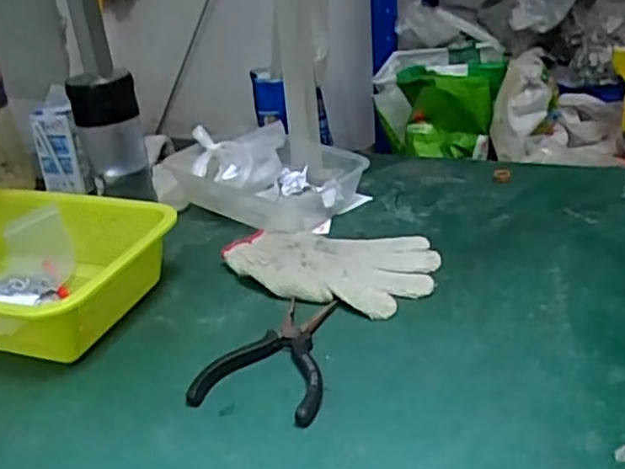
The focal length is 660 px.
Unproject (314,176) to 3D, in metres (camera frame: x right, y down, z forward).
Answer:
(0.003, -0.079, 0.908)

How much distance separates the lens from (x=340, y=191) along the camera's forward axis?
31.33 inches

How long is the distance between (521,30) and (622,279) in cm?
161.1

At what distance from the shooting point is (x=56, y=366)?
0.55m

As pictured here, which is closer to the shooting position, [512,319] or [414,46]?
[512,319]

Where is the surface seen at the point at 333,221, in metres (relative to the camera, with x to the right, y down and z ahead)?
(0.024, -0.014, 0.756)

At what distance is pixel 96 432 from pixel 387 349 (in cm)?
22.8

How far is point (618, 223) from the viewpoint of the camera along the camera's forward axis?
0.68 m

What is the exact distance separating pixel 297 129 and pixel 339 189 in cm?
10.1

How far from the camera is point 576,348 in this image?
19.88 inches

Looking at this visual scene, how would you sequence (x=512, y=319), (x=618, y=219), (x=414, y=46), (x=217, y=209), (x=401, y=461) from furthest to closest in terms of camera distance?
(x=414, y=46), (x=217, y=209), (x=618, y=219), (x=512, y=319), (x=401, y=461)

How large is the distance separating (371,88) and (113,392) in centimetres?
158.0

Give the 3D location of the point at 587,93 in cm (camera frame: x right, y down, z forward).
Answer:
(73.7, -37.7, 178.3)

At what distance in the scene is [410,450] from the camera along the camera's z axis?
0.43 m

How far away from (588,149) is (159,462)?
4.909 feet

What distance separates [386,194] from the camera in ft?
2.68

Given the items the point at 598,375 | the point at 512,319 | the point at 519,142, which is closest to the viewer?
the point at 598,375

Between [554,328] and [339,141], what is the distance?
196.4 cm

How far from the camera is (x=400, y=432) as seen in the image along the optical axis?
45.0 centimetres

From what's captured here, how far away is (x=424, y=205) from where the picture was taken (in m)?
0.77

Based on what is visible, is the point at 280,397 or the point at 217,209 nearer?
the point at 280,397

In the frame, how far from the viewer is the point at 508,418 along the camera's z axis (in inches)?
17.76
